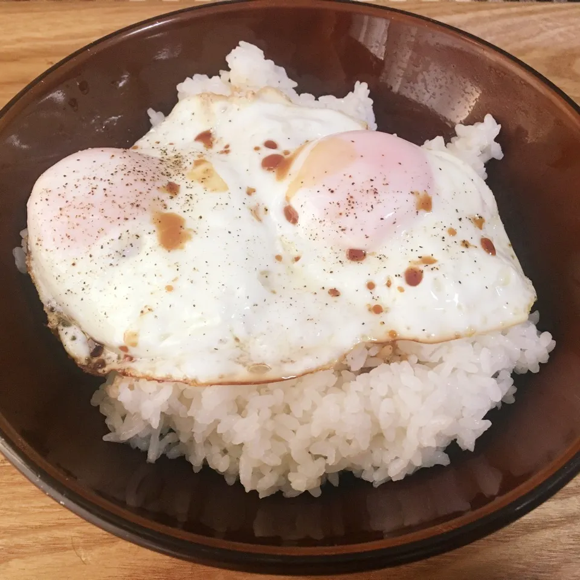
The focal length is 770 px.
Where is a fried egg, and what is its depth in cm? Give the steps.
Pixel: (263, 244)
Edges: (31, 248), (510, 244)
Span in the image = √((510 − 31)² + (248 − 244)²) = 479 px
True span ≈ 13.3 cm
Depth = focal length × true span / span in the image = 770 × 13.3 / 479 = 21.4 cm
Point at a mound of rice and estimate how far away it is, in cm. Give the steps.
Pixel: (337, 401)
Edges: (196, 470), (500, 158)
Span in the image = √((500 − 196)² + (470 − 158)²) = 436 px
True span ≈ 12.2 cm
Depth = focal length × true span / span in the image = 770 × 12.2 / 436 = 21.5 cm
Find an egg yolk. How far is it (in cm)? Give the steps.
Pixel: (359, 187)
Edges: (286, 194), (432, 180)
Span in the image = √((432 − 286)² + (194 − 180)²) = 147 px
True span ≈ 4.2 cm
Depth = focal length × true span / span in the image = 770 × 4.2 / 147 = 22.0 cm
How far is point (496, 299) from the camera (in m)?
0.214
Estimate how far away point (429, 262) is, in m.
0.213
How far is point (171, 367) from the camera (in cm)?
20.5
